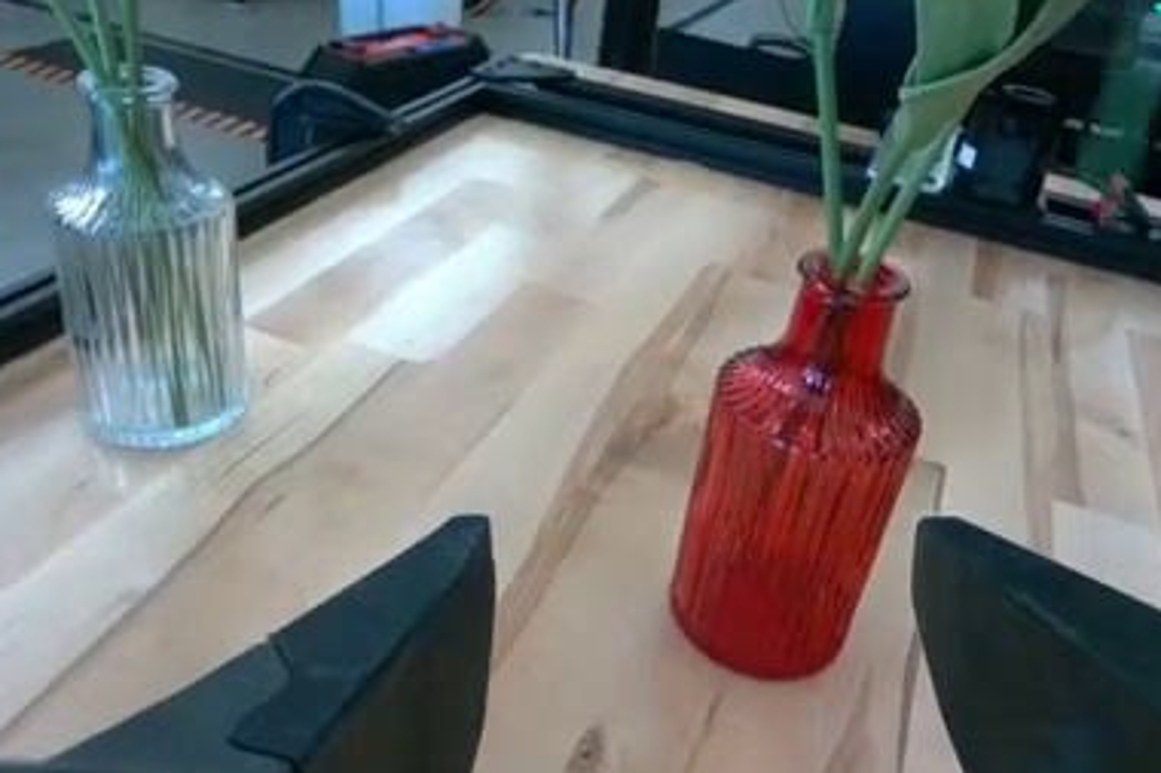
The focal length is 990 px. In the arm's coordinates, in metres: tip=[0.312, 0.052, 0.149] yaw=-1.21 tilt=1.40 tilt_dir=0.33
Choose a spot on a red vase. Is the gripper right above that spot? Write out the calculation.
Red vase: at (811, 423)
Spot straight below the gripper: below the picture
Gap right in the picture ≈ 0.051 m
Gap up in the picture ≈ 0.137 m
Picture right, in the arm's axes = (cos(yaw), sin(yaw)) = (cos(-1.21), sin(-1.21)) = (0.353, -0.936)
Picture up, in the arm's axes = (-sin(yaw), cos(yaw)) = (0.936, 0.353)
Move = gap right × picture right + gap up × picture up = 0.051 × (0.353, -0.936) + 0.137 × (0.936, 0.353) = (0.146, 0.001) m
Target = tip + move = (0.312, 0.052) + (0.146, 0.001) = (0.458, 0.053) m
Length of the move = √(0.146² + 0.001²) = 0.146 m
Lined up (within 0.02 m)? 0.146 ≥ 0.02, so no
